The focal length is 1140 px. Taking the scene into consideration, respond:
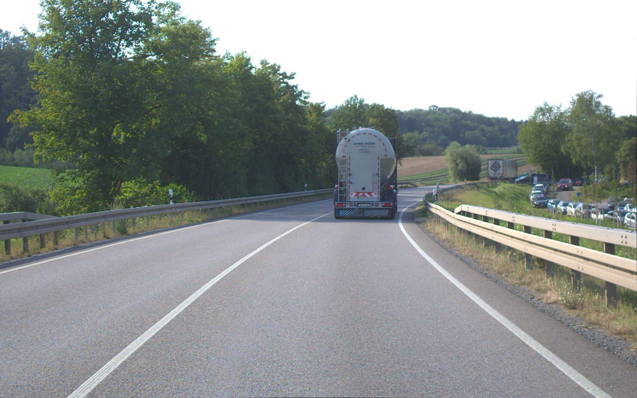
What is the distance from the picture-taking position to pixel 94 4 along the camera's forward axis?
57893 mm

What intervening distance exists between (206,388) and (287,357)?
1600 mm

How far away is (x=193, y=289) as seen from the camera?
15.3m

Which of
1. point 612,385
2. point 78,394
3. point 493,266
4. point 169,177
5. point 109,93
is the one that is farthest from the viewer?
point 169,177

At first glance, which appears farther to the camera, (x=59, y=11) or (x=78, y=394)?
(x=59, y=11)

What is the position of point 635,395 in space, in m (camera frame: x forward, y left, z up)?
(8.03, -2.25, -1.41)

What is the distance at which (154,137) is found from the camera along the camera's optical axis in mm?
54605

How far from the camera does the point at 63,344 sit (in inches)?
403

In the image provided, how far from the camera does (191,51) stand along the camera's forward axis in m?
59.0

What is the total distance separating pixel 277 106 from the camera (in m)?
73.3

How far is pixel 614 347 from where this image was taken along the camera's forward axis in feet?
34.6

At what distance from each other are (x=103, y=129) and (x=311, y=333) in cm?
4507

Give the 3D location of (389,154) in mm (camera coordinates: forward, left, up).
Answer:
(46222, -2969, 1627)

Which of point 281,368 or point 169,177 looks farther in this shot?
point 169,177

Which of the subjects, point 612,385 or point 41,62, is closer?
point 612,385

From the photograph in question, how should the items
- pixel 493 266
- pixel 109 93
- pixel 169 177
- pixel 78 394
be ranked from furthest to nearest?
pixel 169 177 > pixel 109 93 > pixel 493 266 > pixel 78 394

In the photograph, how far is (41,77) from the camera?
2244 inches

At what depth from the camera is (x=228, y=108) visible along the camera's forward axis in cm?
5650

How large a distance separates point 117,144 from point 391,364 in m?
47.0

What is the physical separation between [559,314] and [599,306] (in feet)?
2.18

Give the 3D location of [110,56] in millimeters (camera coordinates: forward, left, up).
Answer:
(56576, 10248, 6861)

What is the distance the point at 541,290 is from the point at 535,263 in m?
3.39

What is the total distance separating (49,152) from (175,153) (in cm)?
758
